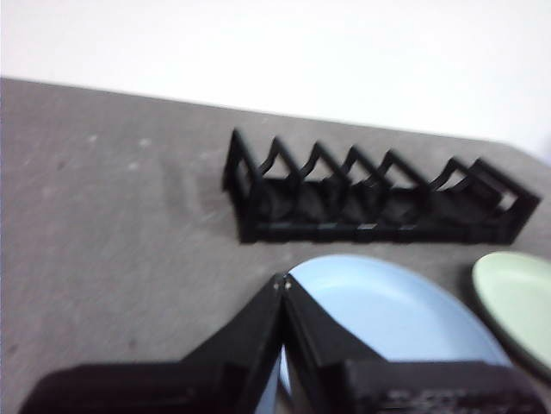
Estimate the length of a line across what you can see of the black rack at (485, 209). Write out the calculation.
Real size: about 40.9 cm
Edges: (223, 183), (527, 219)
Size in the image = sqrt((527 - 223)^2 + (219 - 183)^2) = 306 px
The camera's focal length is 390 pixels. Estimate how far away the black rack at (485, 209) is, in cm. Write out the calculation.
Distance = focal length * real size / size in the image = 390 * 40.9 / 306 = 52.1 cm
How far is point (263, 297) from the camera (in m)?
0.110
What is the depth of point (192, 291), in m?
0.329
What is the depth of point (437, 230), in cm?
49.4
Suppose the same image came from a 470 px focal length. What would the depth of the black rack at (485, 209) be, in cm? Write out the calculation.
Distance = focal length * real size / size in the image = 470 * 40.9 / 306 = 62.8 cm
